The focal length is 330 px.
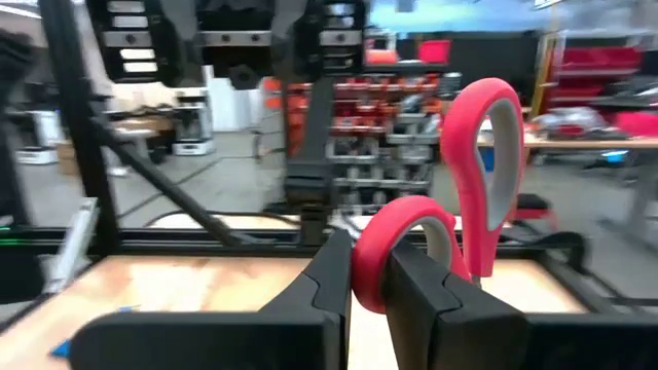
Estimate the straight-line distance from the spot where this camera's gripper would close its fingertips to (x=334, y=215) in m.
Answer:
0.479

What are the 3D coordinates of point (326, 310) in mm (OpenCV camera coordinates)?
(-1, 22, 58)

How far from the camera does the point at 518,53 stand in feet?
14.065

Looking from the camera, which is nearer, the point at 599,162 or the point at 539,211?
the point at 539,211

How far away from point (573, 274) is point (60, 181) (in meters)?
4.929

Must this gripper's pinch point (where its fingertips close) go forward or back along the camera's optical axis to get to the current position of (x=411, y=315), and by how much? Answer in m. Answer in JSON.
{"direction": "back", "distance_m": 0.038}

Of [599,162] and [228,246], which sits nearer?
[228,246]

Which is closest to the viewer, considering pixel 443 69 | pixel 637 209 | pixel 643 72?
pixel 443 69

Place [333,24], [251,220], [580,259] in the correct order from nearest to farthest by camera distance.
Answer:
[333,24] < [580,259] < [251,220]

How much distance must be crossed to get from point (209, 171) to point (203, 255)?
3.958m

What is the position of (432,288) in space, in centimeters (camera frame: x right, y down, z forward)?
(2.0, 2.1, 6.7)

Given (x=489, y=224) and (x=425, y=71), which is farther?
(x=425, y=71)

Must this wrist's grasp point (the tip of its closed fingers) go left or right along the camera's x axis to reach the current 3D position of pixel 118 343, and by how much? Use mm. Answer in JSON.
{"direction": "left", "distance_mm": 33}

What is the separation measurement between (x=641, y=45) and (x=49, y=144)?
24.647ft

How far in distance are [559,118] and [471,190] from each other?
2.594m

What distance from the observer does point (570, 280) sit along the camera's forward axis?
45.1 cm

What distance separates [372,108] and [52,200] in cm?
326.9

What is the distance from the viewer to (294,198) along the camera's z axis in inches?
20.85

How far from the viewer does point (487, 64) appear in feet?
14.240

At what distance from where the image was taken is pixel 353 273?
92 millimetres

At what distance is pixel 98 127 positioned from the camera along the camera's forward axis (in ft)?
1.664

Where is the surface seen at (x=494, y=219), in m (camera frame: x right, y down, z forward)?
(0.066, 0.013, 0.134)

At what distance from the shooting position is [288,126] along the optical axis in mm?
2404

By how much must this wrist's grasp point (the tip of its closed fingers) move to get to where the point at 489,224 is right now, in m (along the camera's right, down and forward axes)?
(0.052, -0.003, 0.022)

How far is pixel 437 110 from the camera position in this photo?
205.7cm

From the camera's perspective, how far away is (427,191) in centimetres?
217.0

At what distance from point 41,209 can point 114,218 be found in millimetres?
3362
